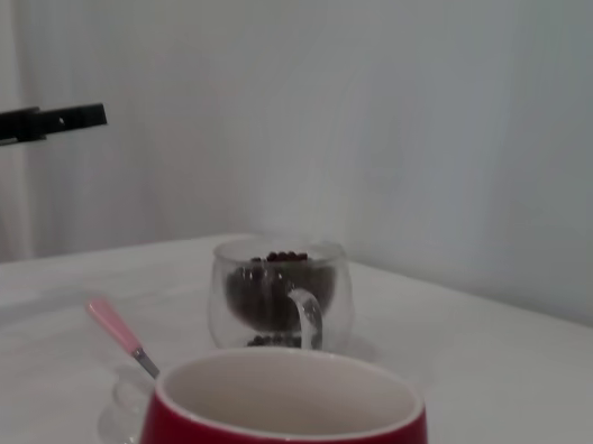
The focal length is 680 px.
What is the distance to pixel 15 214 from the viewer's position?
1.168 meters

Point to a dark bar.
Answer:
(17, 126)

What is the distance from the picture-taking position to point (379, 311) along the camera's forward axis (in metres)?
0.559

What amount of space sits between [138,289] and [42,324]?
3.87 inches

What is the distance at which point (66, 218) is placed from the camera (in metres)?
1.149

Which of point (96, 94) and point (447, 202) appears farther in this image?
point (96, 94)

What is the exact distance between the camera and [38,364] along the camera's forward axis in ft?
1.536

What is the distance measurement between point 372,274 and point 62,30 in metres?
0.669

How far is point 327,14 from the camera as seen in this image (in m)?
0.675

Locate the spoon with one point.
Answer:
(120, 335)

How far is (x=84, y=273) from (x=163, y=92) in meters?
0.315

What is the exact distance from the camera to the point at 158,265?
700mm

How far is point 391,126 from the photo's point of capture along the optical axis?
2.109 feet

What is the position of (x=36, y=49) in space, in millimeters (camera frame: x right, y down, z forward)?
(-417, -277, 1108)

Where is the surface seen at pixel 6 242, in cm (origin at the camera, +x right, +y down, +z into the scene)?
(-49.9, 3.6, 118.8)

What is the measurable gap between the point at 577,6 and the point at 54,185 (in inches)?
35.70

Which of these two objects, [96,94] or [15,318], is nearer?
[15,318]

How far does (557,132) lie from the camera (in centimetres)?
52.7
